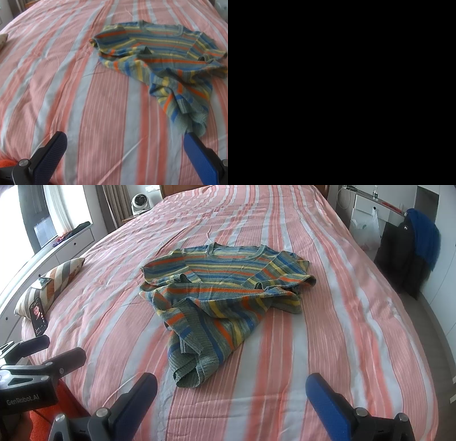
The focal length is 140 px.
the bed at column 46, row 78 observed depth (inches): 13.2
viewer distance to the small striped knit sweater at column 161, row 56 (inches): 13.4
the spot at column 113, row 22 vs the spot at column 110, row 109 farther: spot at column 113, row 22
